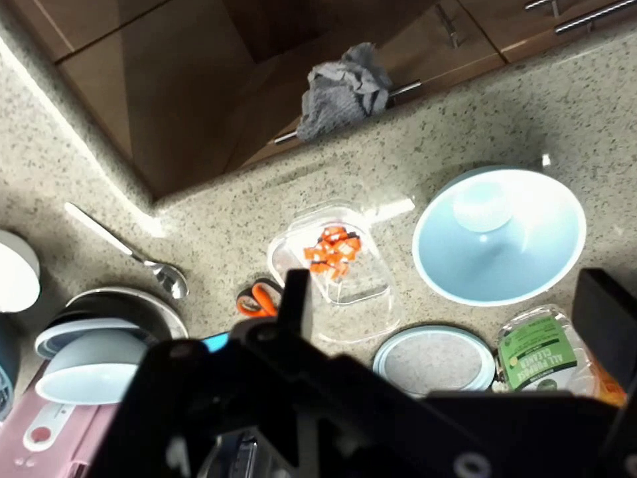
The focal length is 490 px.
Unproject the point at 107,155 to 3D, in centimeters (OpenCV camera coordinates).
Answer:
(-24.9, -9.9, 59.9)

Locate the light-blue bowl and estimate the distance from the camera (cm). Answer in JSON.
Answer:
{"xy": [499, 246], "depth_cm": 58.4}

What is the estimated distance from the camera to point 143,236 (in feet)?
2.124

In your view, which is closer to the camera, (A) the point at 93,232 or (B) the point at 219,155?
(A) the point at 93,232

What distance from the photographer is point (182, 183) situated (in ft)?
2.333

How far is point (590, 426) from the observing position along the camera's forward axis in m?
0.084

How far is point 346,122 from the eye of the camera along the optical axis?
0.604 m

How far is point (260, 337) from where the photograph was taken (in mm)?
115

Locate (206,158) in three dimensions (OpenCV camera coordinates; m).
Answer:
(-0.178, -0.129, 0.794)

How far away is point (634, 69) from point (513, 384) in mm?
413

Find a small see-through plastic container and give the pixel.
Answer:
[363, 287]

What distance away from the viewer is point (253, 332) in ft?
0.383

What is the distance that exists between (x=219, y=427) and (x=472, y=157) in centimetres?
49.2

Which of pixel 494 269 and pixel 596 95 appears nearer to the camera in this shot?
pixel 596 95

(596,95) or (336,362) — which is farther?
(596,95)

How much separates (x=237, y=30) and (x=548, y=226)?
1.014 m

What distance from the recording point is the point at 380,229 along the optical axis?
61.2 cm

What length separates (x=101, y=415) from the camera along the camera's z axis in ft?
2.270

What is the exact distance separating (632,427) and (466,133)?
49.4cm
